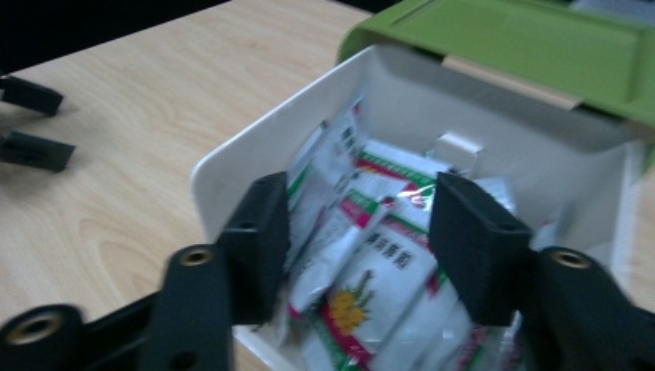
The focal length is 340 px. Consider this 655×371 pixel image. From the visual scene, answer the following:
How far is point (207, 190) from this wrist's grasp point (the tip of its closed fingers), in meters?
0.06

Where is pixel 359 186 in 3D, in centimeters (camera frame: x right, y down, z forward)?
(1.9, 0.1, 20.0)

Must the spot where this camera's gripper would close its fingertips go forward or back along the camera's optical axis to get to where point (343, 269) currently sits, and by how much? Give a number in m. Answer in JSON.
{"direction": "forward", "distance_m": 0.035}

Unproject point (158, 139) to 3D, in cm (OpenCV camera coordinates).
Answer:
(-15.1, -4.1, 30.0)

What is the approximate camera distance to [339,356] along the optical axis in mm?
132

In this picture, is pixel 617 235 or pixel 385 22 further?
pixel 385 22

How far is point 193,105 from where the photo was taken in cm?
33.7

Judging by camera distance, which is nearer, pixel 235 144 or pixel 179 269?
pixel 179 269

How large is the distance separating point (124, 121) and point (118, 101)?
37mm

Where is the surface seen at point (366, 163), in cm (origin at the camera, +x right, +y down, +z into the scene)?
(2.6, -1.4, 21.9)

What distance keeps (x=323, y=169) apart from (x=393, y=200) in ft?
0.14

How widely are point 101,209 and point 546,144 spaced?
290 mm

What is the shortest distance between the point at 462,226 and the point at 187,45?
44.3 centimetres

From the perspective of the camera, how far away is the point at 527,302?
7.0 centimetres

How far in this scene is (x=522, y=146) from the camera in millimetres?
175

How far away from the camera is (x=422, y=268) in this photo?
0.13 meters

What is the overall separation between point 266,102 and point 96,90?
0.586 ft

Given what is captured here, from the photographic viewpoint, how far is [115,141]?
0.972ft

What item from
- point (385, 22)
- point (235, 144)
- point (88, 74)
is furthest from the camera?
point (88, 74)

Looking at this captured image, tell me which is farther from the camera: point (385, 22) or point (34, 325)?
point (385, 22)

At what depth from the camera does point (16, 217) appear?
238mm

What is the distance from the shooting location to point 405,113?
0.672ft

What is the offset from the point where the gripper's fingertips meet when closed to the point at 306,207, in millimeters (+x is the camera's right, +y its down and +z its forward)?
(-19, 5, 62)

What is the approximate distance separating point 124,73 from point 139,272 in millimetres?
263

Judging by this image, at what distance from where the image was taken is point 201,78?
0.37 meters

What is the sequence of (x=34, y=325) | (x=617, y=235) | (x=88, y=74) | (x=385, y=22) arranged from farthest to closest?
(x=88, y=74), (x=385, y=22), (x=617, y=235), (x=34, y=325)

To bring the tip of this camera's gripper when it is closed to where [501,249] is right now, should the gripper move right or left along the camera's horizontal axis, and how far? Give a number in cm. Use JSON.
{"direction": "right", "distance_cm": 2.8}
